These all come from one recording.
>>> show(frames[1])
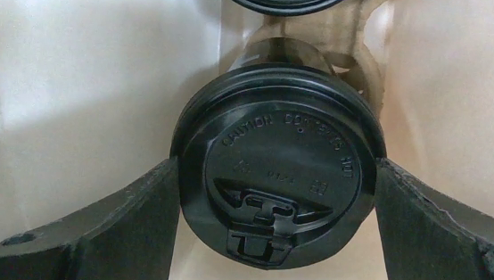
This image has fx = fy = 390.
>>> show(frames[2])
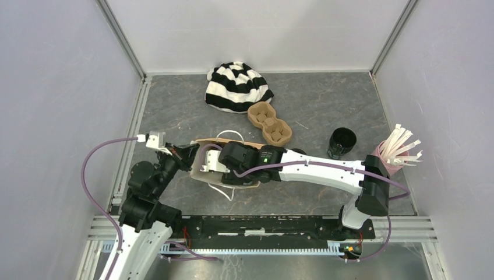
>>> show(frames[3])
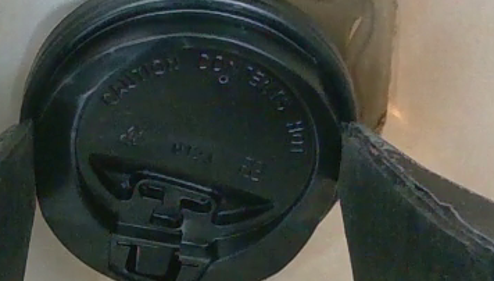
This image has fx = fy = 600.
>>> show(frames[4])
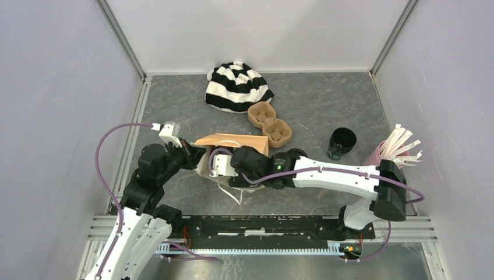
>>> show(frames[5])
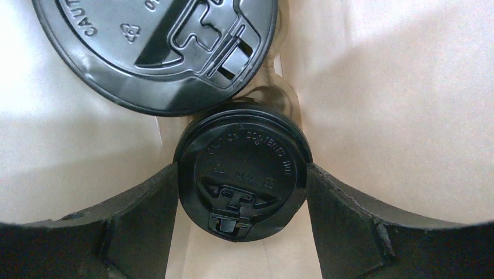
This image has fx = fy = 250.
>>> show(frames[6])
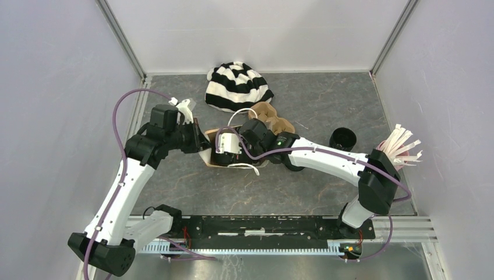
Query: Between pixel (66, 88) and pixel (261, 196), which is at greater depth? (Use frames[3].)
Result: pixel (261, 196)
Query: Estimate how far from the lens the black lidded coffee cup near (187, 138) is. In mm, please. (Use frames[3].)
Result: 144
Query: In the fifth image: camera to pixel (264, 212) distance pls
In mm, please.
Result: 146
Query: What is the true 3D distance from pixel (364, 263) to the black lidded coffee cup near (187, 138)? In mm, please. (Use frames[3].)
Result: 48
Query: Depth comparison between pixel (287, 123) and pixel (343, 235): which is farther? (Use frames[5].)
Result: pixel (287, 123)
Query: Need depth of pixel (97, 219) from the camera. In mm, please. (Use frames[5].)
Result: 68
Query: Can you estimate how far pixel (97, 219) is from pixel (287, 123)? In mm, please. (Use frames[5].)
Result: 95
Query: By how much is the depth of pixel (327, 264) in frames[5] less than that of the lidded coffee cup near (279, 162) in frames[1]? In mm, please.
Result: 36
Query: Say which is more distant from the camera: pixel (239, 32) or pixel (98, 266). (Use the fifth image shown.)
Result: pixel (239, 32)
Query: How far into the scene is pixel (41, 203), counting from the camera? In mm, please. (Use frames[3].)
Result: 147
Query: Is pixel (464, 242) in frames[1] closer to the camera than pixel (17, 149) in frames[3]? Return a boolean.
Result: true
